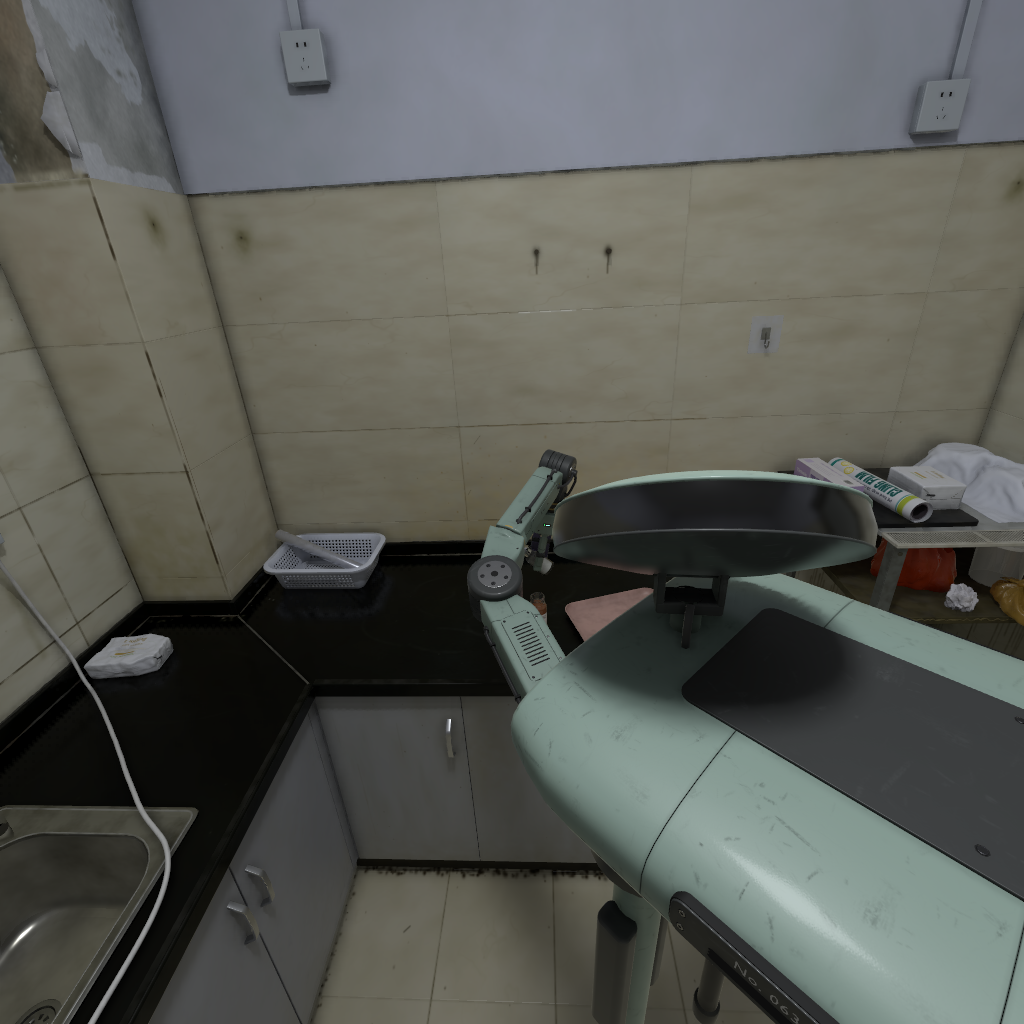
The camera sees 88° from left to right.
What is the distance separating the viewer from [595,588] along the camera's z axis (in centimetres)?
146.2

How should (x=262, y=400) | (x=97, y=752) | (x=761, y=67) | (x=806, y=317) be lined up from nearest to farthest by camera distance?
(x=97, y=752), (x=761, y=67), (x=806, y=317), (x=262, y=400)

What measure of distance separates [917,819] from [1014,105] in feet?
5.152

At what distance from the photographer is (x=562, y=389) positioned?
4.738ft

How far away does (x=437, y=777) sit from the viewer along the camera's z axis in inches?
52.09

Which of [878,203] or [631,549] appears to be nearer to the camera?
[631,549]

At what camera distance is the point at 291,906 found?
1.107 meters

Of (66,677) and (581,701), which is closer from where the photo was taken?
(581,701)

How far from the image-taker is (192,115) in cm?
120.5

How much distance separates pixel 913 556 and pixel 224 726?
5.282ft

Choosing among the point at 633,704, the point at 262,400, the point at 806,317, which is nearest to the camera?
the point at 633,704

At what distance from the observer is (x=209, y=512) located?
1.341m

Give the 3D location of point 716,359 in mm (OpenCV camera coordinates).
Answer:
(542, -404, 1391)

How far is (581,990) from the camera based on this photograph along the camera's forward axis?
1270 millimetres

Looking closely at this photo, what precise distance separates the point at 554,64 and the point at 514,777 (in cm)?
164.1

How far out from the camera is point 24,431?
3.687 feet

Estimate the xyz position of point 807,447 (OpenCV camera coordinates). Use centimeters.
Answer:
(83.4, -18.2, 148.2)

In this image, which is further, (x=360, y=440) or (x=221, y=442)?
(x=360, y=440)

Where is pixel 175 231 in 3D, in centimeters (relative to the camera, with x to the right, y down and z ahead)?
(-79.5, -66.3, 124.0)

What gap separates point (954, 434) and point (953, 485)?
354 mm

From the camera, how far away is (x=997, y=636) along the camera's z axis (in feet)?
4.612

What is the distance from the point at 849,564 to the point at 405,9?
1683 mm

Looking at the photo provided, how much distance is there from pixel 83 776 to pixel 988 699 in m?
1.354
